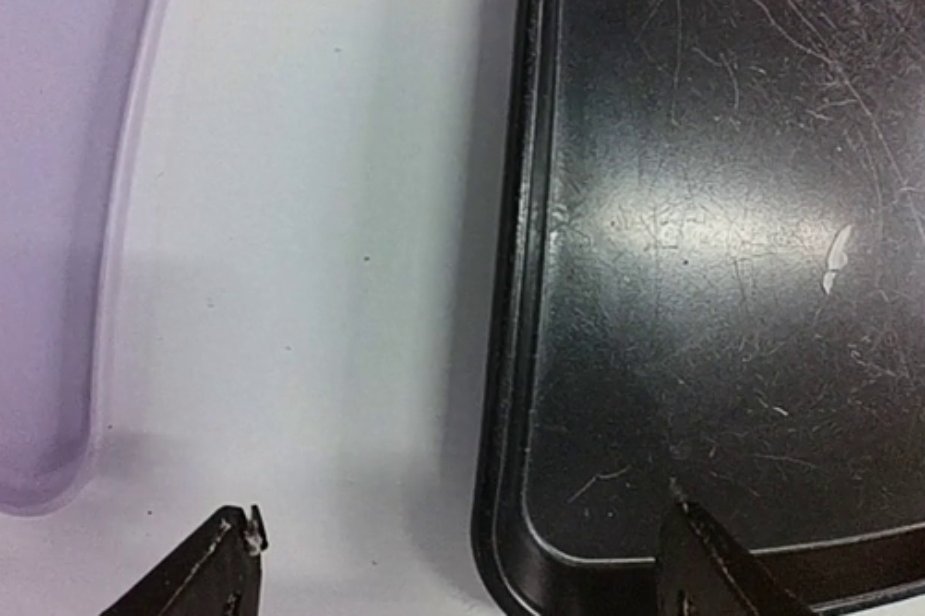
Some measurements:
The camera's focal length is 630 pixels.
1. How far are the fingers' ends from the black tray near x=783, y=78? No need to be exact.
17 centimeters.
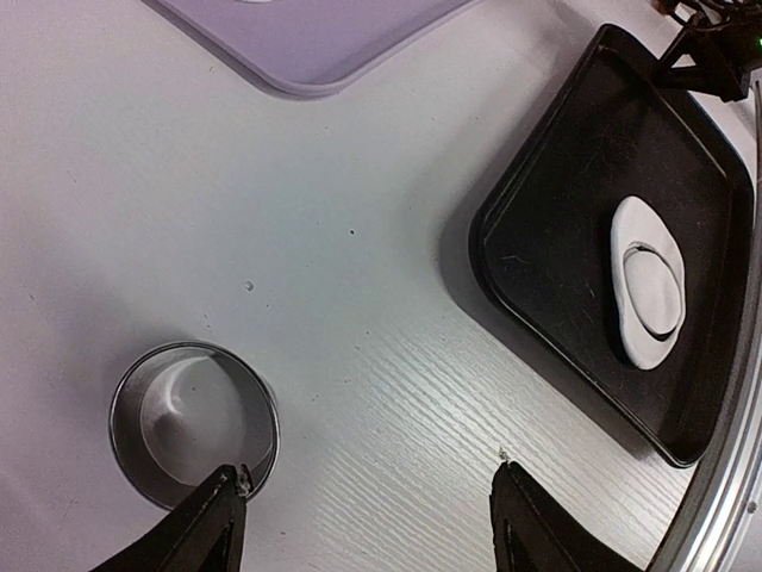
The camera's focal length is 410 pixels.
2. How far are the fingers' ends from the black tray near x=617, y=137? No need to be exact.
33 centimeters.
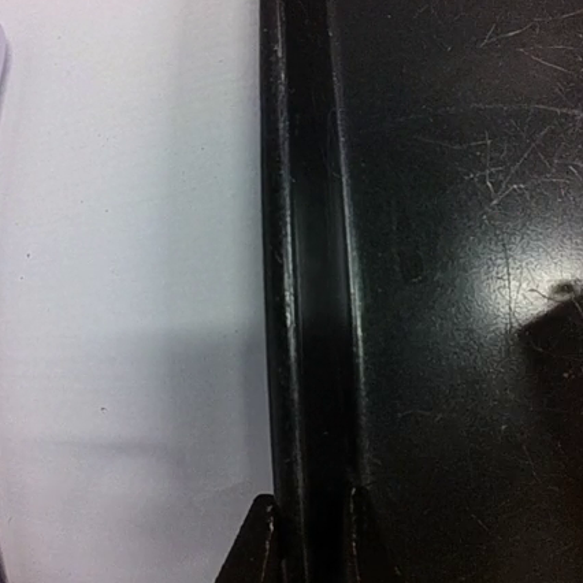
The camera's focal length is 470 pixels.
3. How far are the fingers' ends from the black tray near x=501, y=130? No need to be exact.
10 centimeters.
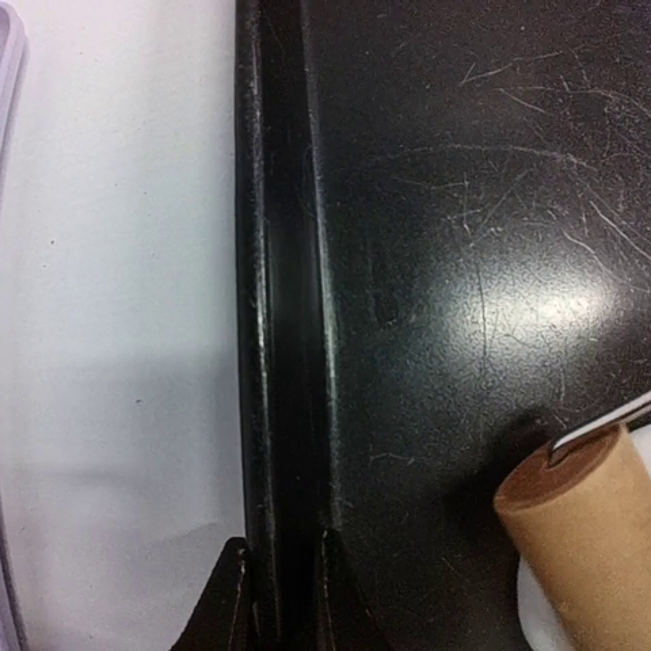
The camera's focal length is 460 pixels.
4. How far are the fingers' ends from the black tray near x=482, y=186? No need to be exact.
10 centimeters.
